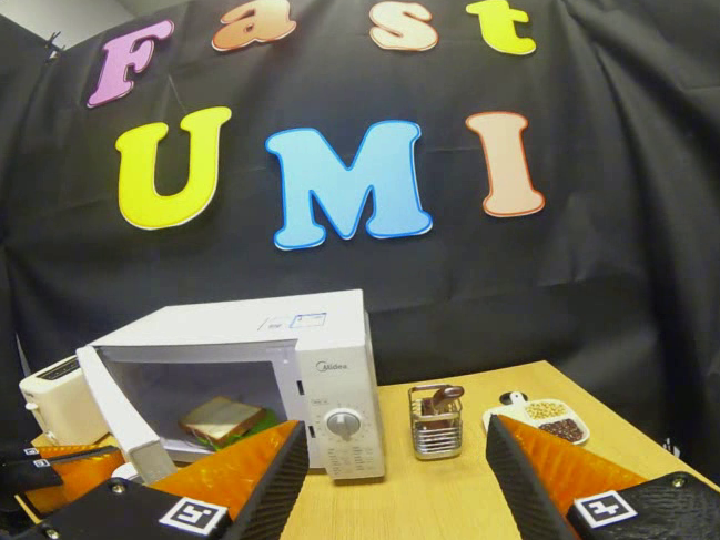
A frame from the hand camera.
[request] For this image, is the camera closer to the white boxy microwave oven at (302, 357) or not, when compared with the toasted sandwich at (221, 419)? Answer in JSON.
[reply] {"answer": true}
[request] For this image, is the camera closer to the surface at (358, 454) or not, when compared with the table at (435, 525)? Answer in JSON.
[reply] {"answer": false}
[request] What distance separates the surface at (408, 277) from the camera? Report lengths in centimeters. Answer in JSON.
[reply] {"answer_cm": 75.9}
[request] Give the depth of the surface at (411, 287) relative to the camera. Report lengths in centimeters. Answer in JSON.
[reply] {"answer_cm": 75.9}
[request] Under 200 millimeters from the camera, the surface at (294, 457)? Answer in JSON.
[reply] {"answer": true}
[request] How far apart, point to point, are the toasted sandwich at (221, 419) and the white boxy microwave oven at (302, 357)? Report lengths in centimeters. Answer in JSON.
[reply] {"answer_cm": 24.5}
